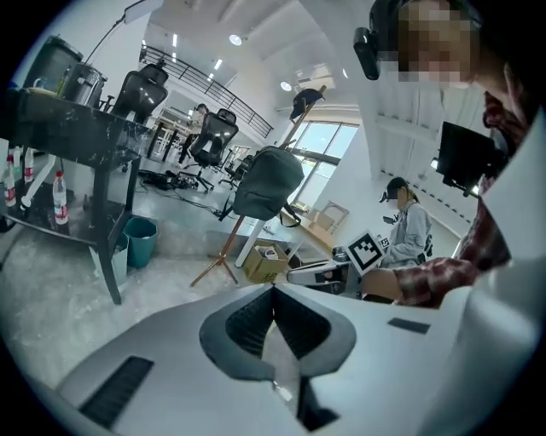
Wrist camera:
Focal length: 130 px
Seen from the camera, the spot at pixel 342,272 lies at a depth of 23.1 cm.
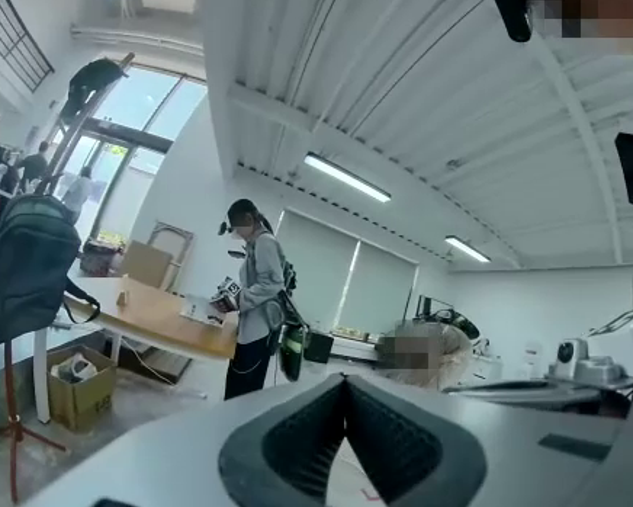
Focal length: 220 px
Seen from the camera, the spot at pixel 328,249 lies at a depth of 452.6 cm.
